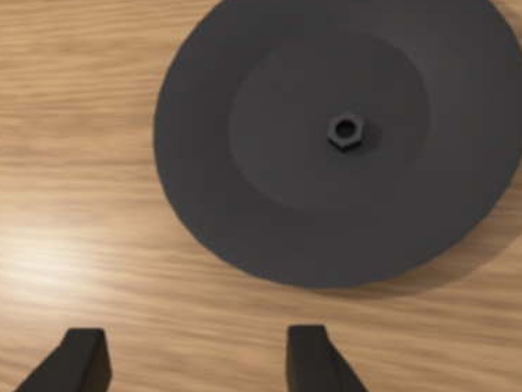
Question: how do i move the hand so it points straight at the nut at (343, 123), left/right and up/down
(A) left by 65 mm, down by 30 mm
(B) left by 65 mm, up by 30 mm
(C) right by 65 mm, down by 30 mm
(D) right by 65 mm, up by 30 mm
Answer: D

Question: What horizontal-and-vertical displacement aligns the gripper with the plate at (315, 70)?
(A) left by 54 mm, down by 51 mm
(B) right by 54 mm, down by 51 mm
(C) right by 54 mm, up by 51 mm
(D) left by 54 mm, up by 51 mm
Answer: C

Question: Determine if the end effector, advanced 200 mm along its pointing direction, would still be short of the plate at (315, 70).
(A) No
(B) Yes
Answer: A

